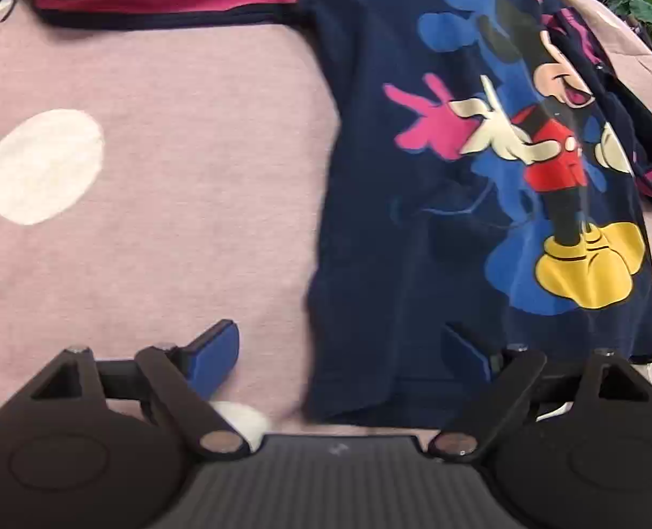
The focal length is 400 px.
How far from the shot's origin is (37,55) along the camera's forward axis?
18.2 centimetres

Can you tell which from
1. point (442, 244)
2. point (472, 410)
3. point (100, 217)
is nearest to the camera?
point (472, 410)

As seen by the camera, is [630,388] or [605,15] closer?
[630,388]

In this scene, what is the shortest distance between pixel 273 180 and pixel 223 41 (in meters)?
0.112

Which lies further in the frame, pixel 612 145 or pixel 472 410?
pixel 612 145

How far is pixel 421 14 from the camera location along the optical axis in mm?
288

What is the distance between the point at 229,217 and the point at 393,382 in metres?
0.125

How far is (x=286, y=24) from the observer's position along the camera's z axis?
257 millimetres

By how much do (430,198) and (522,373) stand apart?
173 mm

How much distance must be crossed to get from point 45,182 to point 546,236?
32.2 centimetres

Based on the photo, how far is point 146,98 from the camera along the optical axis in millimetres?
206

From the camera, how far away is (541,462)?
0.053 metres

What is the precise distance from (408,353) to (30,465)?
0.192 meters

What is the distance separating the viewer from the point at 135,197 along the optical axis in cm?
19.2

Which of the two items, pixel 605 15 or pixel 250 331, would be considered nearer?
pixel 250 331

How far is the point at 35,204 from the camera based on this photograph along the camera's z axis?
6.64 inches

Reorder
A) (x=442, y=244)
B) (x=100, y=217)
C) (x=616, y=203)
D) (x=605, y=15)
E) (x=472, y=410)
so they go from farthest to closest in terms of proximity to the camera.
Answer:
(x=605, y=15)
(x=616, y=203)
(x=442, y=244)
(x=100, y=217)
(x=472, y=410)

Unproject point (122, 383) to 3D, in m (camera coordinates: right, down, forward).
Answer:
(-0.050, 0.030, 0.087)

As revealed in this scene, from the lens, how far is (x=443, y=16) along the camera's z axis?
0.292 meters

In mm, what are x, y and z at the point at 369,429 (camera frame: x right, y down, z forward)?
(22, 87, 197)

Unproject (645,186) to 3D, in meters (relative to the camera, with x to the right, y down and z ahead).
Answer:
(0.341, -0.076, 0.320)

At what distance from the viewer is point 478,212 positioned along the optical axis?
0.243 meters

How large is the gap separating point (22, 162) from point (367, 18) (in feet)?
0.842
